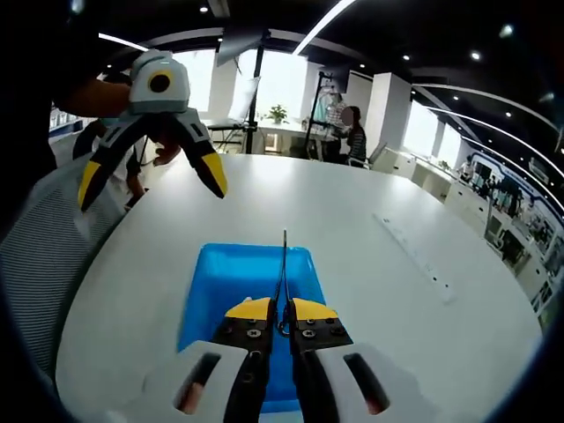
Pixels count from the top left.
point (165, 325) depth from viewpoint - 14 centimetres.
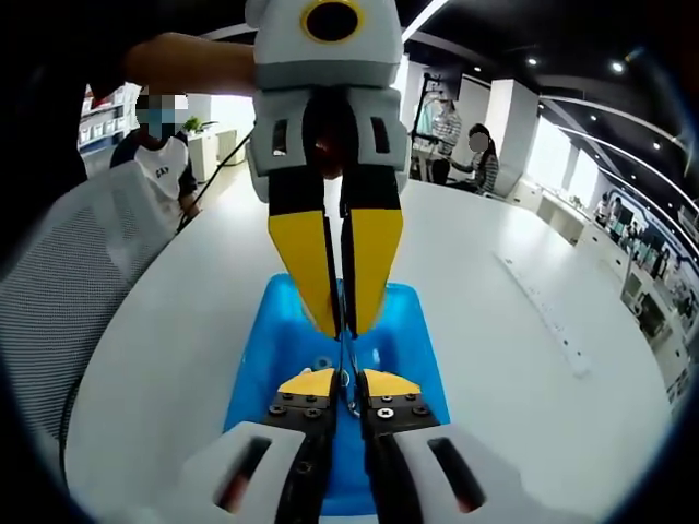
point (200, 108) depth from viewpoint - 285 centimetres.
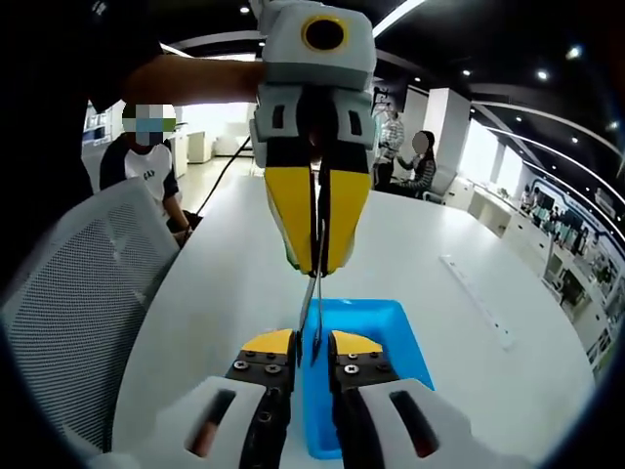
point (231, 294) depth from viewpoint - 27 centimetres.
